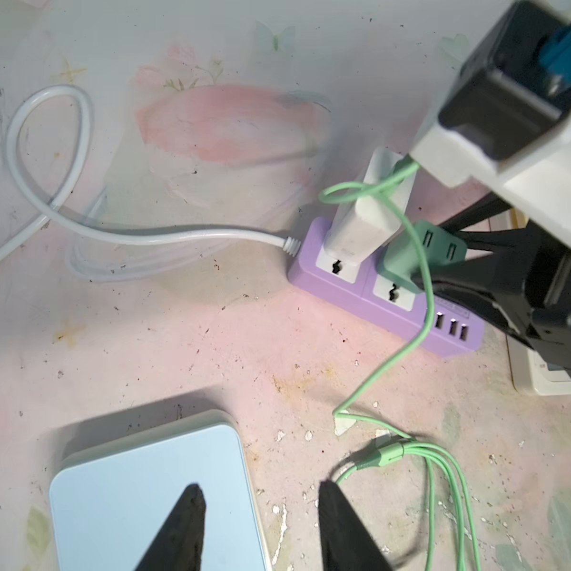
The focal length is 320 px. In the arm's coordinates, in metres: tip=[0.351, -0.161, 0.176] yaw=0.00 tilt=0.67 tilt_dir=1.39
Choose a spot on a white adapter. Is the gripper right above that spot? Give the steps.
White adapter: pixel (364, 227)
Spot straight below the gripper: (233, 419)
Gap right in the image ≈ 0.074 m
Gap up in the image ≈ 0.111 m
Image right, in the arm's axes = (cos(yaw), sin(yaw)) = (cos(0.00), sin(0.00)) = (1.000, 0.000)
Image up, in the arm's axes = (-sin(yaw), cos(yaw)) = (0.000, 1.000)
Move = gap right × image right + gap up × image up = 0.074 × (1.000, 0.000) + 0.111 × (0.000, 1.000) = (0.074, 0.111) m
Target = tip + move = (0.351, -0.161) + (0.074, 0.111) = (0.425, -0.050) m
Length of the move = √(0.074² + 0.111²) = 0.133 m
Lined up (within 0.02 m)? 0.133 ≥ 0.02, so no
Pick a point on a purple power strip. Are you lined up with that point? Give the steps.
Purple power strip: pixel (354, 298)
Spot straight below the gripper: (233, 419)
Gap right in the image ≈ 0.092 m
Gap up in the image ≈ 0.082 m
Image right, in the arm's axes = (cos(yaw), sin(yaw)) = (cos(0.00), sin(0.00)) = (1.000, 0.000)
Image up, in the arm's axes = (-sin(yaw), cos(yaw)) = (0.000, 1.000)
Move = gap right × image right + gap up × image up = 0.092 × (1.000, 0.000) + 0.082 × (0.000, 1.000) = (0.092, 0.082) m
Target = tip + move = (0.351, -0.161) + (0.092, 0.082) = (0.443, -0.079) m
Length of the move = √(0.092² + 0.082²) = 0.123 m
Lined up (within 0.02 m)? 0.123 ≥ 0.02, so no
